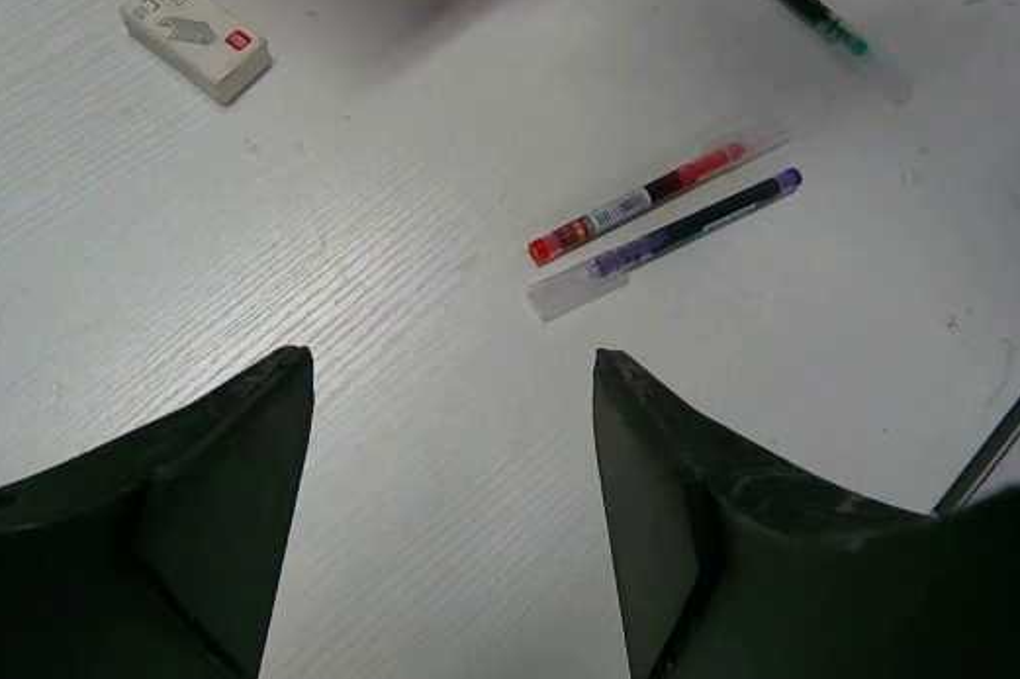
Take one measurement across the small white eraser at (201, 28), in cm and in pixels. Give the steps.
Real span ≈ 3.2 cm
Endpoints: (173, 65), (220, 4)
Span in the image = √((220 - 173)² + (65 - 4)²) = 77 px
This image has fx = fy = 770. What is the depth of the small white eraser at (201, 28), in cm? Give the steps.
Depth = focal length × real span / span in the image = 770 × 3.2 / 77 = 32.0 cm
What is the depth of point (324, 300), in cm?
30.9
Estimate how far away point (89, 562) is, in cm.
6.7
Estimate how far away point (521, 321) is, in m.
0.319
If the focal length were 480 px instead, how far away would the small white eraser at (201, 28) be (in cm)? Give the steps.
Depth = focal length × real span / span in the image = 480 × 3.2 / 77 = 19.9 cm
